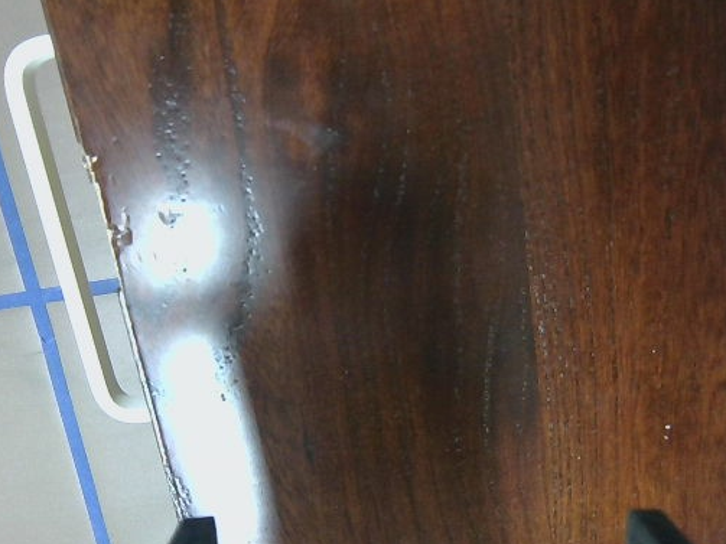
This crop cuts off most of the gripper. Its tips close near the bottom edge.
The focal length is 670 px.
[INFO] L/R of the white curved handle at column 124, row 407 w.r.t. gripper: left
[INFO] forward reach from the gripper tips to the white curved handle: 0.140 m
